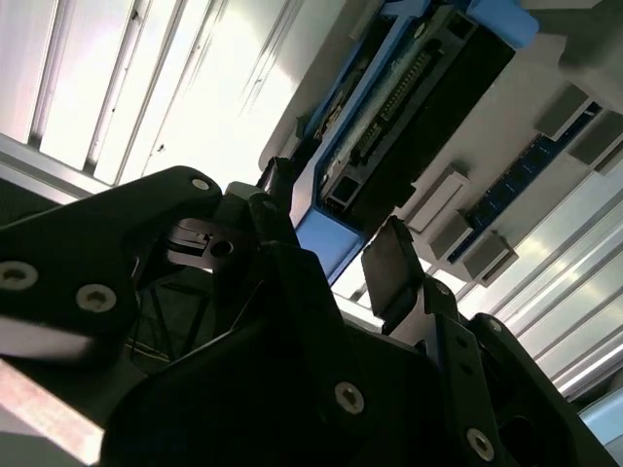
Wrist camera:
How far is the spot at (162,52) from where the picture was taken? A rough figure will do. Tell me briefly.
Close to 246 millimetres.
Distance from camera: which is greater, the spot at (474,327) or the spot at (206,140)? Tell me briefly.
The spot at (206,140) sits farther back.
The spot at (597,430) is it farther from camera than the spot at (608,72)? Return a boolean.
True
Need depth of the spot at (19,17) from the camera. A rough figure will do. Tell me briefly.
Estimated at 235 millimetres.
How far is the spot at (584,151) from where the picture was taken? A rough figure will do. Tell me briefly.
About 258 millimetres.
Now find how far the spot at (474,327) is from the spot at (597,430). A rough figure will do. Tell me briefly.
~404 millimetres
